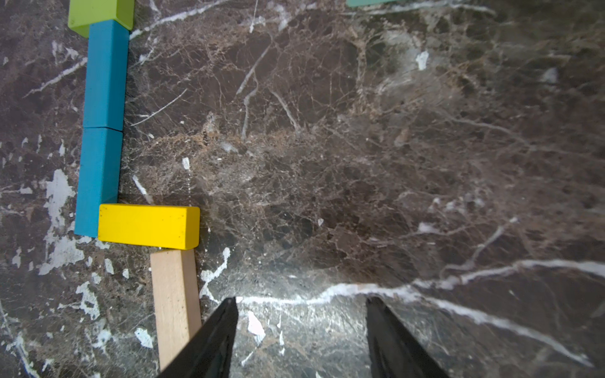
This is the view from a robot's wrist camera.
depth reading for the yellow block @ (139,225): 170 mm
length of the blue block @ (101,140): 89 mm
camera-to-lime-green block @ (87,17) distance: 193 mm
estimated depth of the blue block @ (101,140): 183 mm
